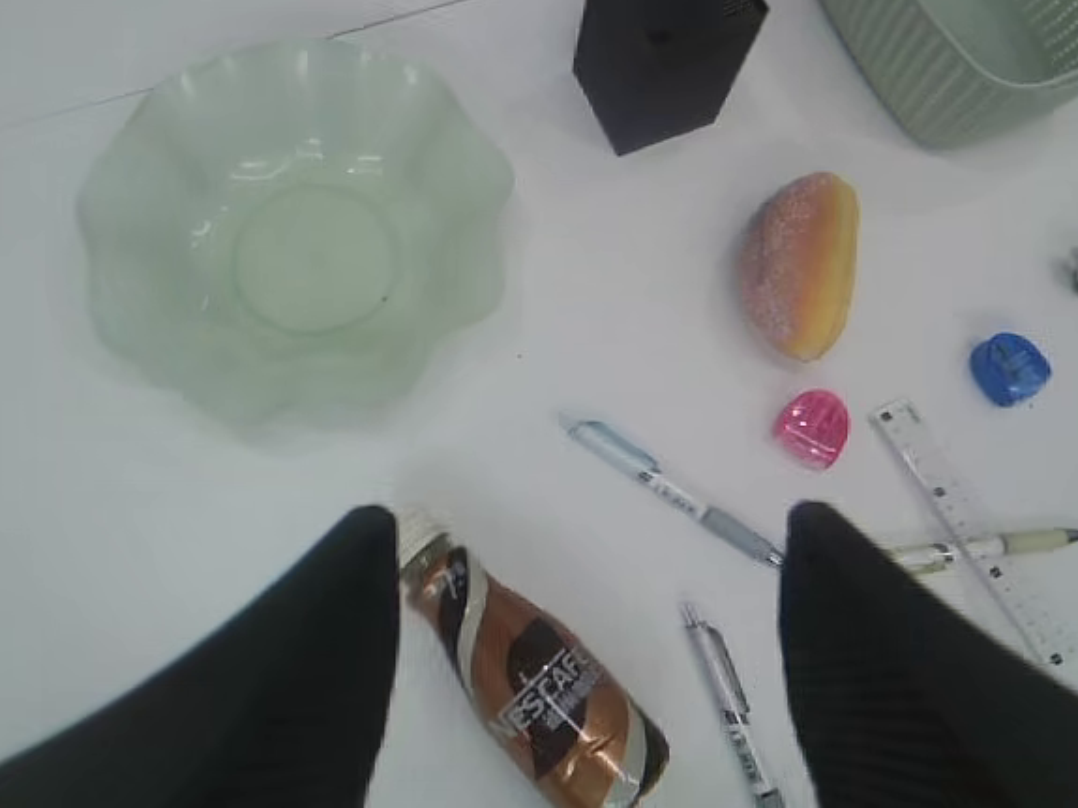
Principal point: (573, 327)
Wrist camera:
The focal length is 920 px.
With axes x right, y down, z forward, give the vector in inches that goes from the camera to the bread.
(4.8, -1.7, 19.8)
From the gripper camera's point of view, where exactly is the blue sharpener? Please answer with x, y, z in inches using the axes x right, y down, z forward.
(9.9, 0.9, 21.2)
